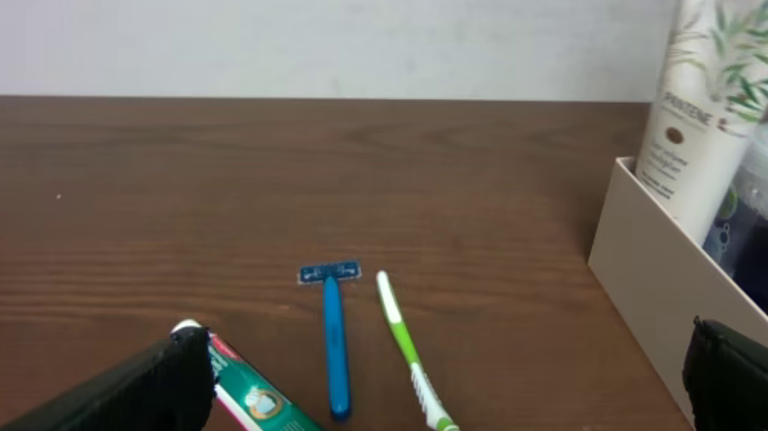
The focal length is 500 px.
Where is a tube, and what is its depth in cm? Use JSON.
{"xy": [747, 12], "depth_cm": 23.6}
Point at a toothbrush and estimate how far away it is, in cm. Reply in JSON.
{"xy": [441, 424], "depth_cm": 24.7}
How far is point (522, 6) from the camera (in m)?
0.567
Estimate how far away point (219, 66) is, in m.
0.577
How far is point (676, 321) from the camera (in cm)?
26.9
